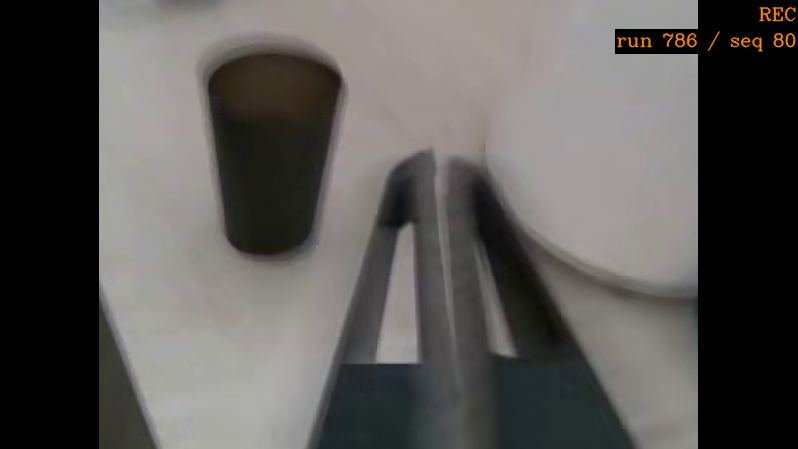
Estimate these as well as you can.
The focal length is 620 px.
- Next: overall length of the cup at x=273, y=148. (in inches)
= 5.0
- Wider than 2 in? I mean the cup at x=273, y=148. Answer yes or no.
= Yes
